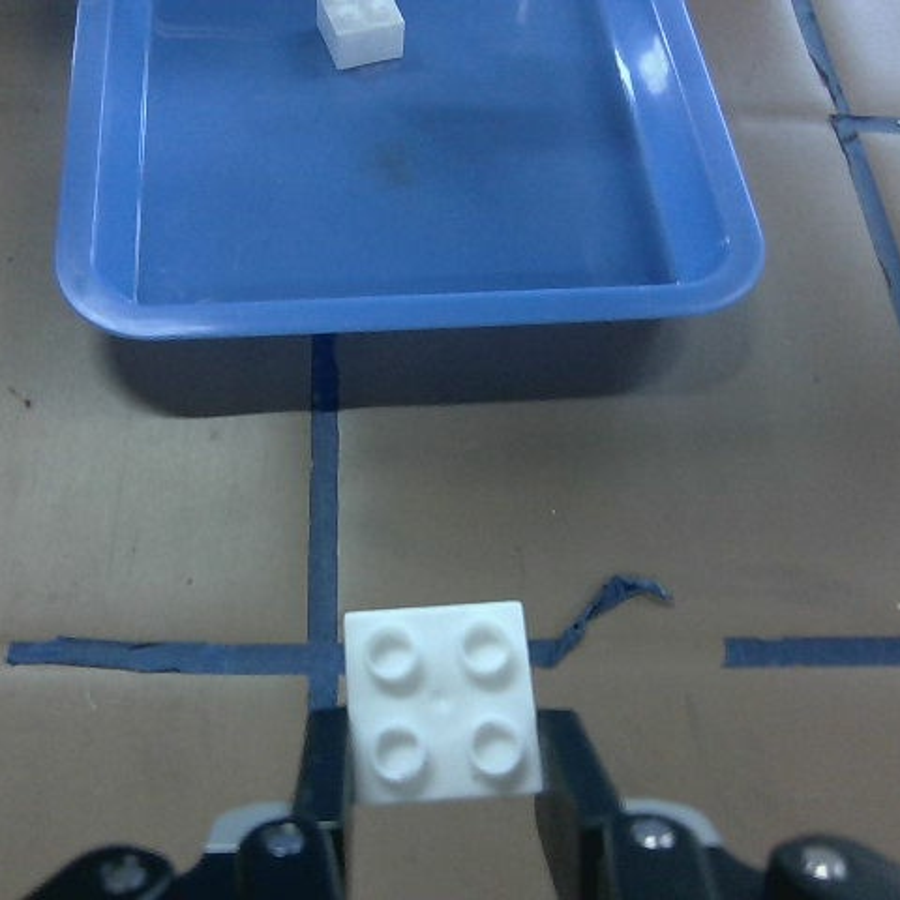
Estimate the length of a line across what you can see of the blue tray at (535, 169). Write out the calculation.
True size ≈ 26.3 cm
Edge pixels: (66, 168), (739, 168)
Size in pixels = 739 - 66 = 673 px
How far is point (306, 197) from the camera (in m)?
0.367
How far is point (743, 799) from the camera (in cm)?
27.1
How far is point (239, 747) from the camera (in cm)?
27.1
